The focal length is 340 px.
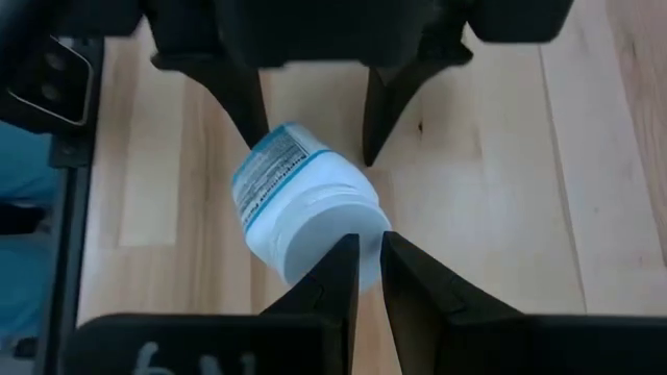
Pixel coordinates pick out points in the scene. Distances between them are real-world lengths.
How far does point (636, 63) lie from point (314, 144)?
0.20 meters

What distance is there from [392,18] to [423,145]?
5.21 inches

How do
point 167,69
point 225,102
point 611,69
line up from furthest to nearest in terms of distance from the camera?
1. point 611,69
2. point 225,102
3. point 167,69

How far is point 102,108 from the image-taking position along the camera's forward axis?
0.21 m

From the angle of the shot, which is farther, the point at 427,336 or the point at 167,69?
the point at 167,69

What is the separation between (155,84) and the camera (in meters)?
0.21

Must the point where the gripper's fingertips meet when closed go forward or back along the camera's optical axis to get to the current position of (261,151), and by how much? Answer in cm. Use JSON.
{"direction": "forward", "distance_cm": 2.8}

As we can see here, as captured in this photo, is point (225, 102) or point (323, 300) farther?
point (225, 102)

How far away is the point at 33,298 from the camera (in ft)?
1.76

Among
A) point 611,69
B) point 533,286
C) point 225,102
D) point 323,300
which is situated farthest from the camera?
point 611,69

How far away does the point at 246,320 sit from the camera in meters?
0.04

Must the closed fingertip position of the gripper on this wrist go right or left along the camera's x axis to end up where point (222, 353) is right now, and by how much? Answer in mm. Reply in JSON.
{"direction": "left", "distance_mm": 23}

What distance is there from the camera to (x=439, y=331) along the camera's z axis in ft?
0.20

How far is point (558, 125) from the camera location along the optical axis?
0.19 meters

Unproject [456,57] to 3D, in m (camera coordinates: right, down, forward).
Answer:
(0.047, -0.052, 0.131)

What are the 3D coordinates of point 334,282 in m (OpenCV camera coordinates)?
(-0.001, 0.019, 0.070)

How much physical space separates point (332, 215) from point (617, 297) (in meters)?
0.16

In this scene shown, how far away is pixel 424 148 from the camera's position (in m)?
0.19

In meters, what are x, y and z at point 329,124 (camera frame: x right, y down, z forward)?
(-0.004, -0.039, 0.197)

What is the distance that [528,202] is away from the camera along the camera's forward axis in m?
0.18

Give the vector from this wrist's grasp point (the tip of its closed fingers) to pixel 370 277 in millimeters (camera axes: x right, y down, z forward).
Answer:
(2, 13, 14)

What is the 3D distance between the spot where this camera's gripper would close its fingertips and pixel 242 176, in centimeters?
6.0

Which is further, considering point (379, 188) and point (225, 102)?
point (379, 188)

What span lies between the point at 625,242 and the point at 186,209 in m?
0.24

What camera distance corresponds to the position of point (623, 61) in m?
0.20

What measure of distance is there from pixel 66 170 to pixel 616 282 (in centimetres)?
31.3

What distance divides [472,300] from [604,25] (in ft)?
0.75
